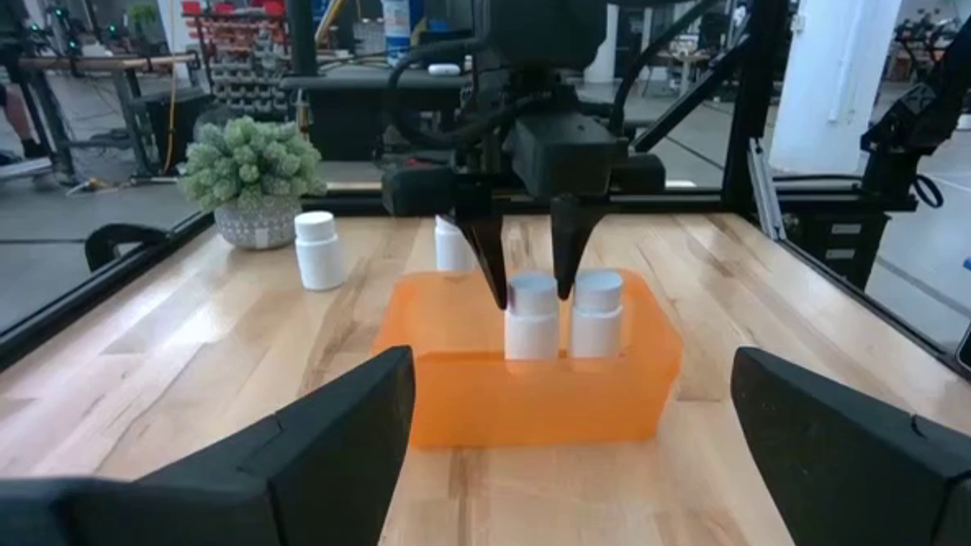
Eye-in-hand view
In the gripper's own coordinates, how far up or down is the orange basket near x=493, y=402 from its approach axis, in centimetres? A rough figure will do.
down by 13 cm
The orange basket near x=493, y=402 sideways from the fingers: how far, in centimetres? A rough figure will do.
left by 3 cm
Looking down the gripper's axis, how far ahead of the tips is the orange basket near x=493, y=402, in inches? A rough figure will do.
7 in
